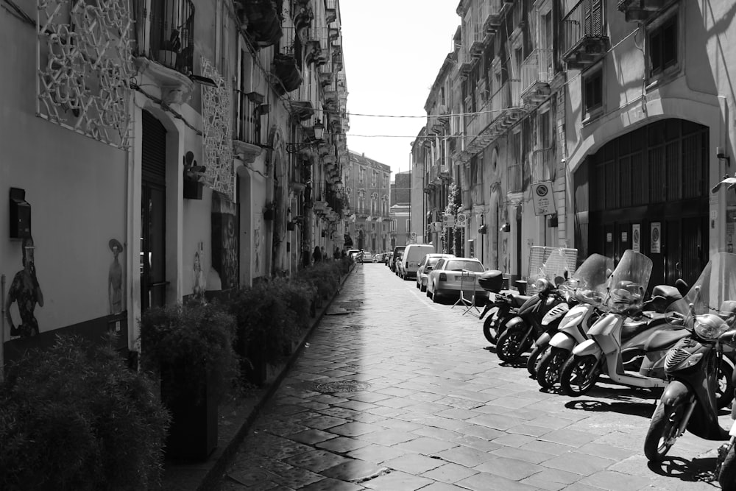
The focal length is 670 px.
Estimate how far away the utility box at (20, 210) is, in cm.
448.8
